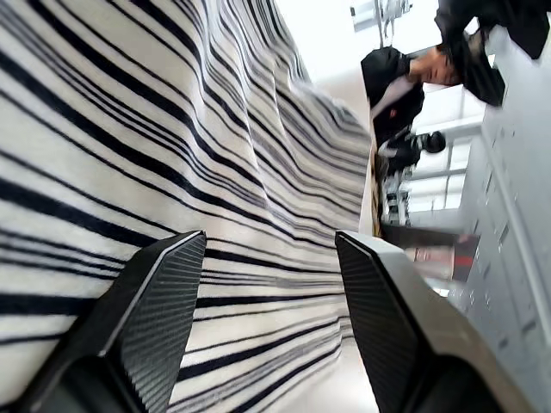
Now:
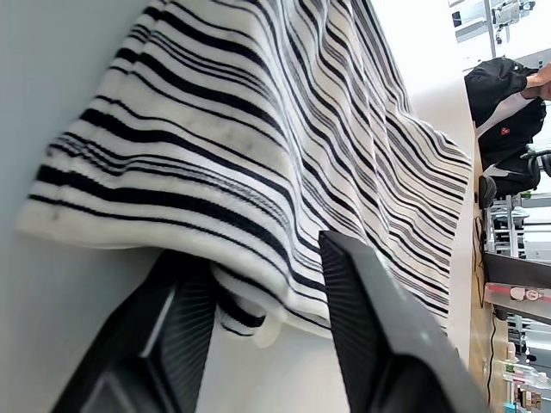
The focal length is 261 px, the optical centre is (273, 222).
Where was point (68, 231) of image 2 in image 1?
out of view
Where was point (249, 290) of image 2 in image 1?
out of view
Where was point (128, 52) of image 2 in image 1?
moved
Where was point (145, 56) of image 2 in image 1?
moved
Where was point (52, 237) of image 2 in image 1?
out of view
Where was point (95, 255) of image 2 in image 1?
out of view
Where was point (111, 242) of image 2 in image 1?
out of view
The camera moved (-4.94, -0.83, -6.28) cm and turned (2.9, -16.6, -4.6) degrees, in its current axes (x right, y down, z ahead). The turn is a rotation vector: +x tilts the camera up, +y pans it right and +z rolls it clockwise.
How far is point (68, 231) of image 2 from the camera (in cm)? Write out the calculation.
Same point in image 1: out of view, so can't triangulate
Estimated depth ≈ 6.6 cm
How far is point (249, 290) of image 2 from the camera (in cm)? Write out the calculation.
Same point in image 1: out of view, so can't triangulate
Estimated depth ≈ 7.5 cm
